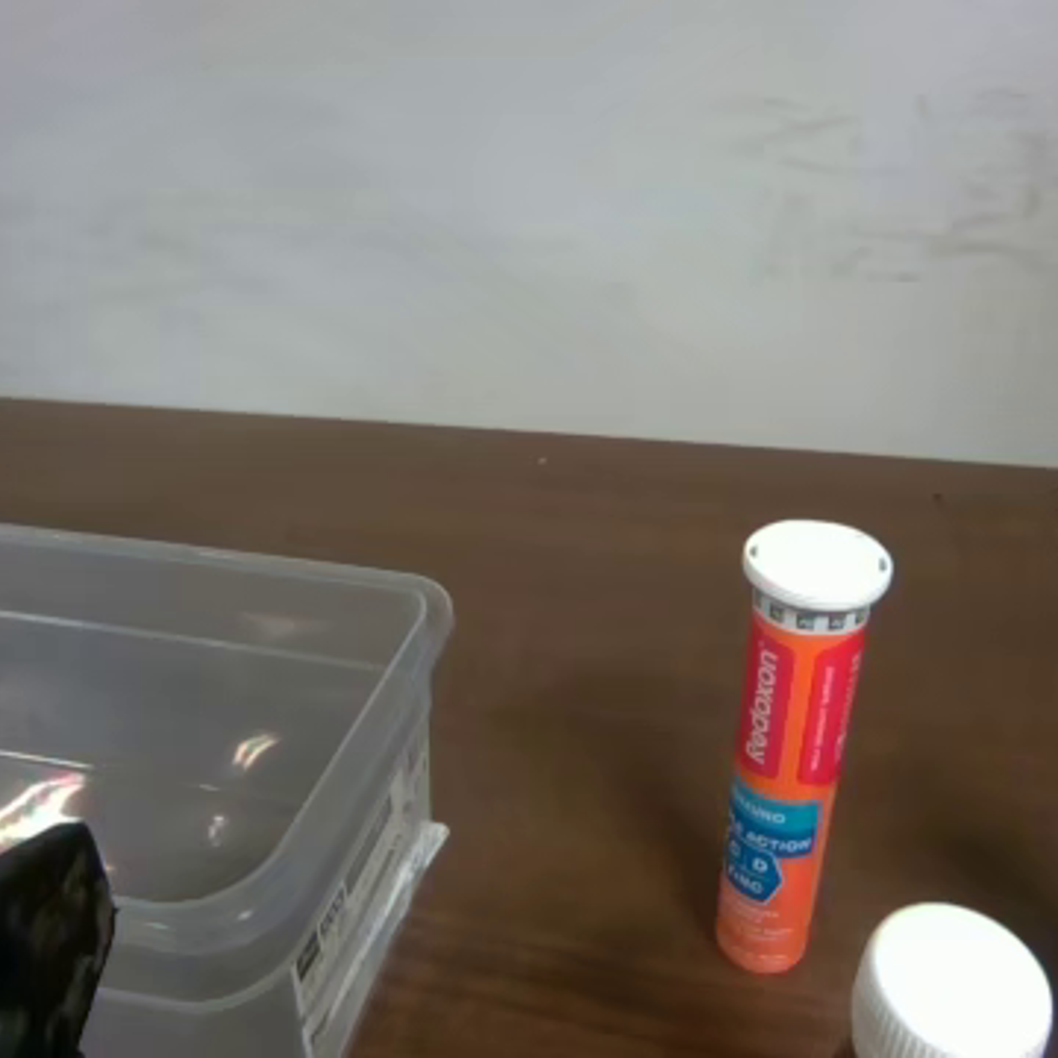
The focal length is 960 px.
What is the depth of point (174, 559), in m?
0.294
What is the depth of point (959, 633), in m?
0.432
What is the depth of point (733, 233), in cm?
54.8
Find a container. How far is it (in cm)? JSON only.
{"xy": [821, 571], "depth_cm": 21.9}
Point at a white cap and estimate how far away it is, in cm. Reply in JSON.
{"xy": [950, 1000], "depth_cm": 14.8}
